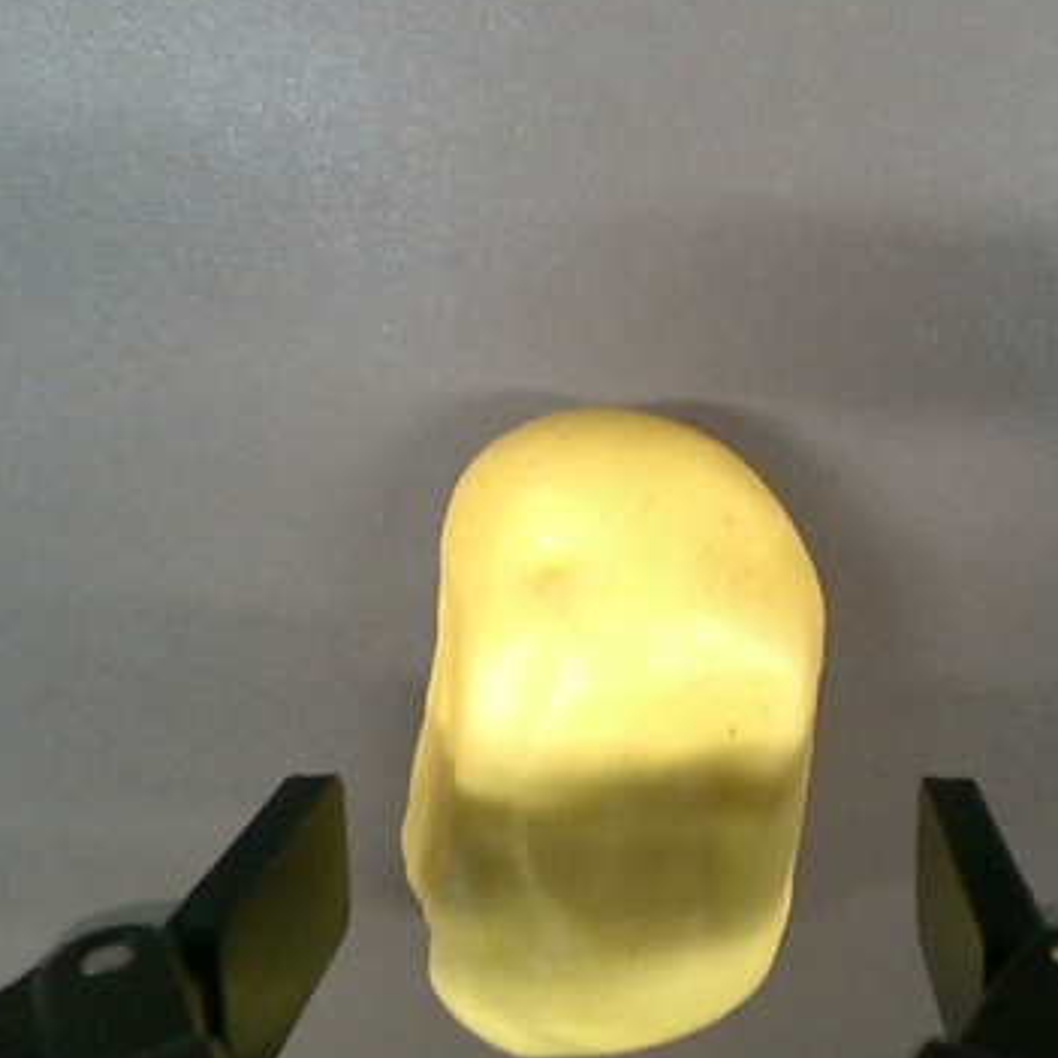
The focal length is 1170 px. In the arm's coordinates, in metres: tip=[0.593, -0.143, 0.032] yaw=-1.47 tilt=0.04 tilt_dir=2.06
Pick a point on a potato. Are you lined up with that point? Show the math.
Potato: at (613, 730)
Where the gripper would land: (632, 870)
Offset right in the image ~ 0.000 m
Offset up in the image ~ 0.026 m
Image right, in the arm's axes = (cos(yaw), sin(yaw)) = (cos(-1.47), sin(-1.47)) = (0.101, -0.995)
Image up, in the arm's axes = (-sin(yaw), cos(yaw)) = (0.995, 0.101)
Move = offset right * image right + offset up * image up = 0.000 * (0.101, -0.995) + 0.026 * (0.995, 0.101) = (0.026, 0.003) m
Target = tip + move = (0.593, -0.143) + (0.026, 0.003) = (0.619, -0.140) m
Distance to move = sqrt(0.026**2 + 0.003**2) = 0.026 m
Lined up (within 0.02 m)? 0.026 >= 0.02, so no
